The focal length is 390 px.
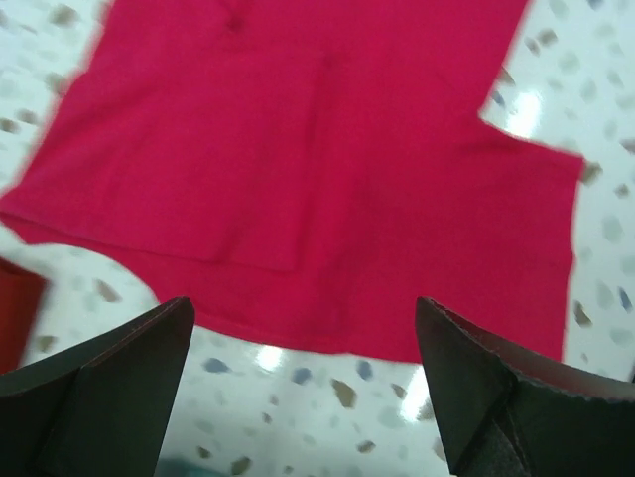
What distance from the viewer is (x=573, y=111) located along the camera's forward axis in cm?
29.9

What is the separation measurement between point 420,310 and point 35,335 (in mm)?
361

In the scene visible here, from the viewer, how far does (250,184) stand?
319 mm

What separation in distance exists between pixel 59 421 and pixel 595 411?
3.50 inches

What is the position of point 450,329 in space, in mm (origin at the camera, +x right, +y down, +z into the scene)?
(36, 25, 109)

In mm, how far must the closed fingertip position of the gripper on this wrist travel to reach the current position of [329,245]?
168

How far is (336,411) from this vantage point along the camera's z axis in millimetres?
312

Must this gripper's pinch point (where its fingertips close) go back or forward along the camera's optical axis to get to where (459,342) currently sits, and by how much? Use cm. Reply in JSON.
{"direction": "back", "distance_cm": 4.8}

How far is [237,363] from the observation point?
0.32 meters

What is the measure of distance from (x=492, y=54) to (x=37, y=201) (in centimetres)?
40.3

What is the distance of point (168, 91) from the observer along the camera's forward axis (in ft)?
1.09

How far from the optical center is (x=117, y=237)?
0.33m

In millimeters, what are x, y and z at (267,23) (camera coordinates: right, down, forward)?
(-48, -184, 324)

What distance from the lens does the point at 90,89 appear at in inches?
13.34

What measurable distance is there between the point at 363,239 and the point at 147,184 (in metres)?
0.19

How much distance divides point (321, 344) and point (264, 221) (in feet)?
0.36

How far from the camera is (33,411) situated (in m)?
0.07

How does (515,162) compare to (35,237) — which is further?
(35,237)

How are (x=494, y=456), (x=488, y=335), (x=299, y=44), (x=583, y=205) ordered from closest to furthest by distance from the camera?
(x=494, y=456) → (x=488, y=335) → (x=583, y=205) → (x=299, y=44)

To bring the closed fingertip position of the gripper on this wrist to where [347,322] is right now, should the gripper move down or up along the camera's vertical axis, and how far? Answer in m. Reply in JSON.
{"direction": "down", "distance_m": 0.040}

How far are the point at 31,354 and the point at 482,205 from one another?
1.343 feet

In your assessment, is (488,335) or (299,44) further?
(299,44)

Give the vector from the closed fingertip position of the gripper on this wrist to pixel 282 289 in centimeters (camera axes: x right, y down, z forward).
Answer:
(-2.6, 1.5, 17.0)

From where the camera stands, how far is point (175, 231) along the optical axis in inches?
12.85

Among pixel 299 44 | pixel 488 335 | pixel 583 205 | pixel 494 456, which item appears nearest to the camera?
pixel 494 456

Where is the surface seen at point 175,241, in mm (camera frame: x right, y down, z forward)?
(-126, 0, 326)
